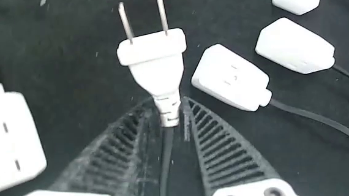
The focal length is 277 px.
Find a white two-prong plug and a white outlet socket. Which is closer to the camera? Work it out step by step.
White two-prong plug: pixel (151, 52), depth ≈ 9.8 cm
White outlet socket: pixel (231, 78), depth ≈ 18.7 cm
Depths: 9.8 < 18.7
Answer: white two-prong plug
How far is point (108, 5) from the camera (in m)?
0.19
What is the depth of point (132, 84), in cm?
19.0
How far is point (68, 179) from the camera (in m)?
0.08
